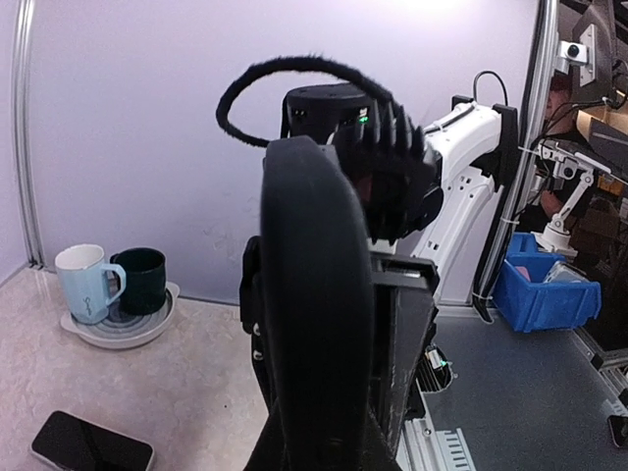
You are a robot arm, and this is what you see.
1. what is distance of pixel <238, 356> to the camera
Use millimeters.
The z-distance from the camera to pixel <238, 356> is 492 mm.
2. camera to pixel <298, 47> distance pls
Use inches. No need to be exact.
Pixel <298, 47> is at a depth of 20 in.
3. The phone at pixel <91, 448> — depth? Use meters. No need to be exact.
The phone at pixel <91, 448> sits 0.28 m from the camera.
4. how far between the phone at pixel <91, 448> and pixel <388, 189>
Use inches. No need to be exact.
The segment joining the phone at pixel <91, 448> and pixel <388, 189> has a length of 16 in.
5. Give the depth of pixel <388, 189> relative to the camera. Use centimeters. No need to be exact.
From the viewpoint of this photo, pixel <388, 189> is 11 cm away.
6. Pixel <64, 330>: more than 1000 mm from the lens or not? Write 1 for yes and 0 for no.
0
